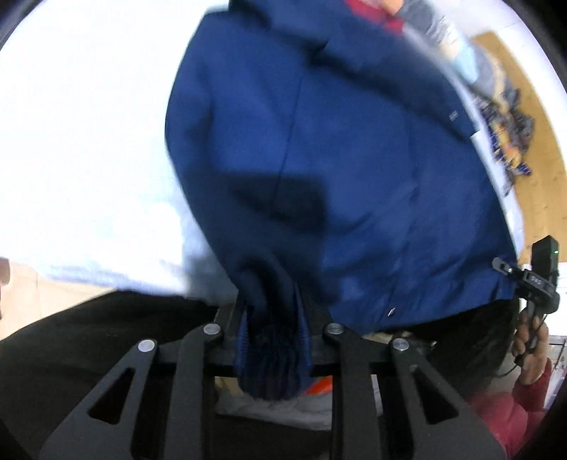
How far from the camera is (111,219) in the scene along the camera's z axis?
0.421 ft

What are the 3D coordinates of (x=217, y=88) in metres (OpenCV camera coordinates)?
(-0.045, -0.117, 0.147)

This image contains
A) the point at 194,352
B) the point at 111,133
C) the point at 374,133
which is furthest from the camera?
the point at 374,133

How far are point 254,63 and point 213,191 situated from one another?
0.123 m

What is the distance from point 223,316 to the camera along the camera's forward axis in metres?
0.088

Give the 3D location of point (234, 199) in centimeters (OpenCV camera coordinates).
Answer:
(-2.8, -2.3, 15.4)

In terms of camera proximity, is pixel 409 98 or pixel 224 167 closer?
pixel 224 167

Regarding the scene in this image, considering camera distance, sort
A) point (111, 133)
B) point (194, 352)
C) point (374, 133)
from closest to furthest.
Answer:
point (194, 352) → point (111, 133) → point (374, 133)

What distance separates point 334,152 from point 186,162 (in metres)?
0.122

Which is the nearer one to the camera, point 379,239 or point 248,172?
point 248,172

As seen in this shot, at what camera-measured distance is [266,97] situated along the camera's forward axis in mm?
156

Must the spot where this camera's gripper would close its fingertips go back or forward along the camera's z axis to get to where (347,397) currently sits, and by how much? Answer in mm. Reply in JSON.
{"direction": "back", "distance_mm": 87}

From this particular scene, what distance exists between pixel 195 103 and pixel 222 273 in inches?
5.32

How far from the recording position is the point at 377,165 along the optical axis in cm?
18.8

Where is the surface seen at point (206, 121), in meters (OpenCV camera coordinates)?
(-0.051, -0.085, 0.148)

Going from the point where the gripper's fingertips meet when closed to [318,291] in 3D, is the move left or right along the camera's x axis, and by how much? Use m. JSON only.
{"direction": "right", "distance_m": 0.040}

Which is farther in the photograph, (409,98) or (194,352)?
(409,98)

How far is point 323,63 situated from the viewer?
0.166 meters

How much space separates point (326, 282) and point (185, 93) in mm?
202

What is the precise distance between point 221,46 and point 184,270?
198 mm

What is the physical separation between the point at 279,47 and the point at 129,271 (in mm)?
233

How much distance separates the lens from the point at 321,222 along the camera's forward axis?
0.583ft

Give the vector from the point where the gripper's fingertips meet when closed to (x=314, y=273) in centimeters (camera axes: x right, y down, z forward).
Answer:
(3.5, 0.1, 5.0)

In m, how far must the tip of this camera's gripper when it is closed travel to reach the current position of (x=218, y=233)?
0.051

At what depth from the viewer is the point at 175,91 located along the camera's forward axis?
5.59 inches

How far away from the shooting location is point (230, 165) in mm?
154

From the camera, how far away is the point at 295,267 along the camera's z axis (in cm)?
17.3
